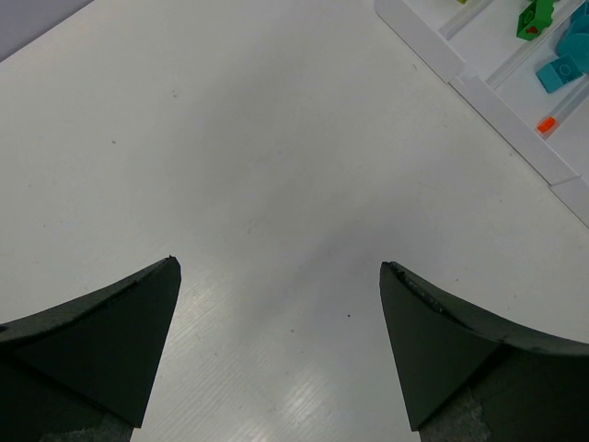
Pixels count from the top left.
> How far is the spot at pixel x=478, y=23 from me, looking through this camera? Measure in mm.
434 mm.
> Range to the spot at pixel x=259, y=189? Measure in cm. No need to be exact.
38 cm.
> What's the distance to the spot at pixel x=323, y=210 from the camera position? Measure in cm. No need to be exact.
38 cm.
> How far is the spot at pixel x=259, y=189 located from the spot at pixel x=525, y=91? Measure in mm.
336 mm.
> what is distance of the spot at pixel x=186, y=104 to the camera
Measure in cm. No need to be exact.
39 cm.
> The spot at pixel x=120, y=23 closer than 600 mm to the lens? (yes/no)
Yes.
